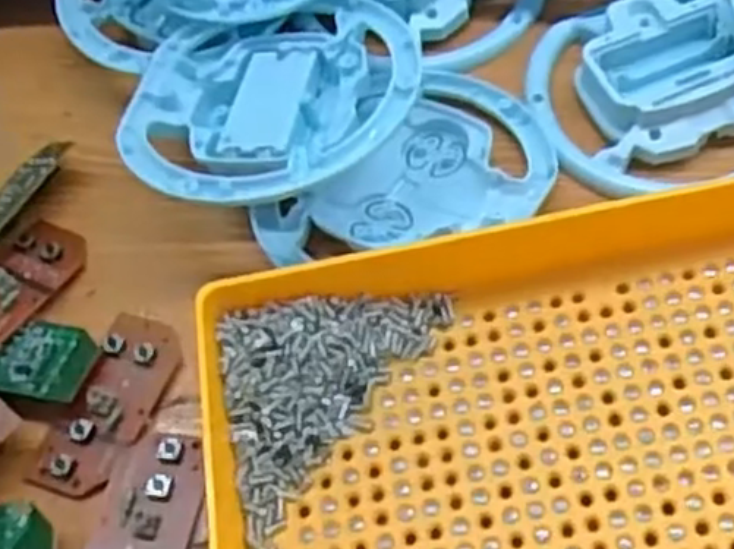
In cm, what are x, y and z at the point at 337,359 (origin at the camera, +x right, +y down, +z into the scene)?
(-0.8, 2.5, 29.4)

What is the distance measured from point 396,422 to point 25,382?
121mm

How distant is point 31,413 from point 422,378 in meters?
0.126

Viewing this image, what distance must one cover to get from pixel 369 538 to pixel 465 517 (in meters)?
0.027

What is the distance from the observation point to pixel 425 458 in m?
0.282

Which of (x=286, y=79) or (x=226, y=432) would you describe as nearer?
(x=226, y=432)

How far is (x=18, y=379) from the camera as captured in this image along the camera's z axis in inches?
12.79

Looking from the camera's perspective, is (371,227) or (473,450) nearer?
(473,450)

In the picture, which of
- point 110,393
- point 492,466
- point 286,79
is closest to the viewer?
point 492,466

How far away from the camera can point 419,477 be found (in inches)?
10.99

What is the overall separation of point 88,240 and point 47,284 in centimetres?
2.3

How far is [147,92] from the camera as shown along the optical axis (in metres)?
0.360

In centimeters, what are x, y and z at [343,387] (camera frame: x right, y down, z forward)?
(-0.6, 3.3, 29.2)

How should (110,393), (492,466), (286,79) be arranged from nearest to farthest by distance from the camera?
1. (492,466)
2. (110,393)
3. (286,79)

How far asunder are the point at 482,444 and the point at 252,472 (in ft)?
0.214

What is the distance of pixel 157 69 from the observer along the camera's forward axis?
366 millimetres

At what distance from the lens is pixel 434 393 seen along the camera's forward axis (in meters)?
0.293

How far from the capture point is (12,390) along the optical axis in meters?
0.323

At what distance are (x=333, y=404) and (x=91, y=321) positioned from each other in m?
0.099

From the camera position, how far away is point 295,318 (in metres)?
0.296

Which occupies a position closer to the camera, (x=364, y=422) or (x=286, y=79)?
(x=364, y=422)

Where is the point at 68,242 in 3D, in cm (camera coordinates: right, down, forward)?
(-10.5, -1.1, 36.1)

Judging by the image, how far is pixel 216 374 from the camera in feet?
0.926
